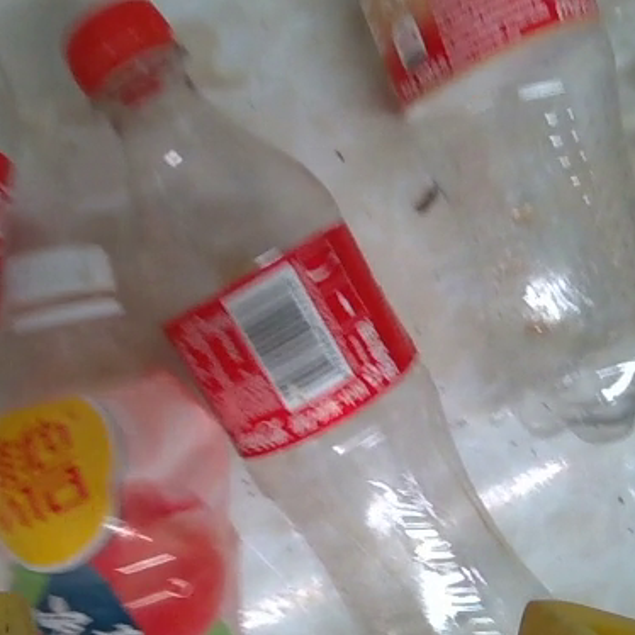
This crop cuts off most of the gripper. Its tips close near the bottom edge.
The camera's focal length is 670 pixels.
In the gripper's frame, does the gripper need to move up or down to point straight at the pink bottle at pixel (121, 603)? To aim directly at the pink bottle at pixel (121, 603), the end effector must shift, in its own frame, down.
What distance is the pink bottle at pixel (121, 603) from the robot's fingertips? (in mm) About 82 millimetres from the pink bottle at pixel (121, 603).
